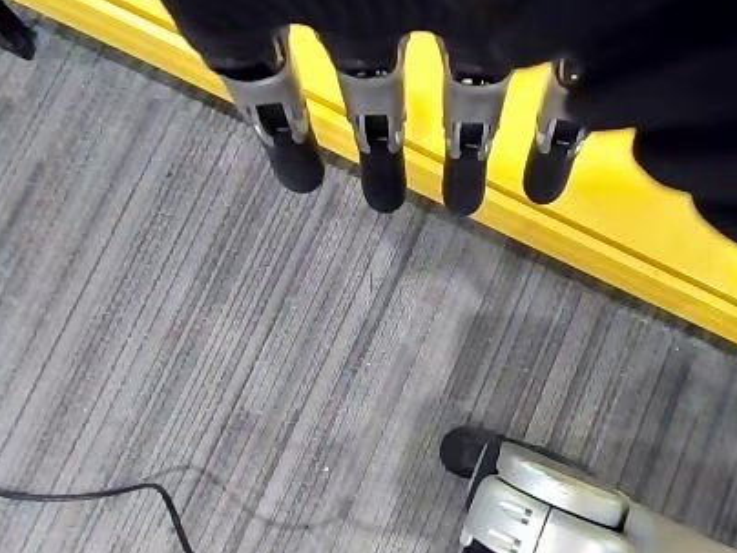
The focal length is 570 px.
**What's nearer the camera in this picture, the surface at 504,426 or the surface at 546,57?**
surface at 546,57

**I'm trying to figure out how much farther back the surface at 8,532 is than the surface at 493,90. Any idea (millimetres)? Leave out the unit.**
476

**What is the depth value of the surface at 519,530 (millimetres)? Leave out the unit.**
310

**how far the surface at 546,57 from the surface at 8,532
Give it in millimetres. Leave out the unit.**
726

